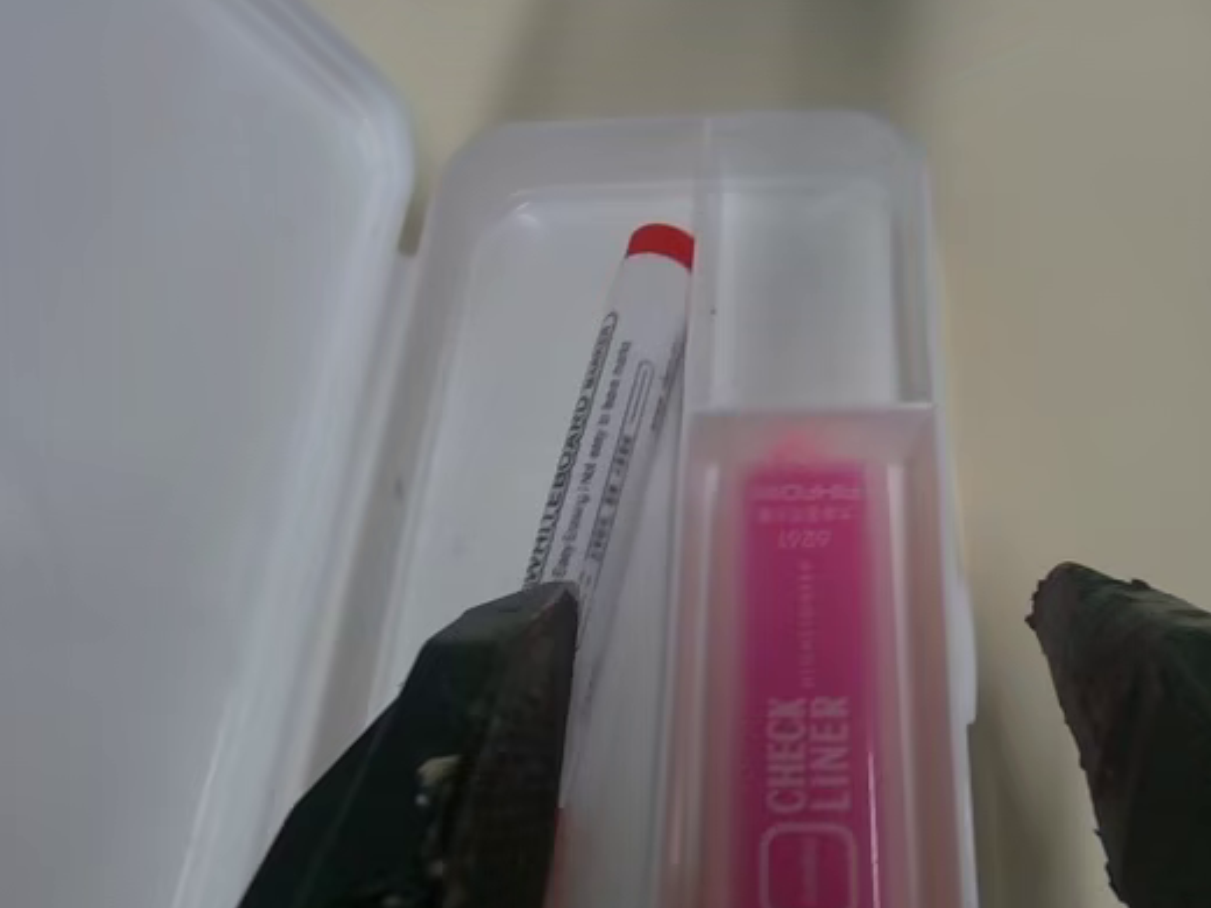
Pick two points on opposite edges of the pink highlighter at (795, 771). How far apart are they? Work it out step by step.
Actual span: about 2.7 cm
Opposite edges: (704, 771), (909, 771)
Span in pixels = 909 - 704 = 205 px
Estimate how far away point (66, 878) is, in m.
0.102
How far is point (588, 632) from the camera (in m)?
0.133
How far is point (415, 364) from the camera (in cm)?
15.6
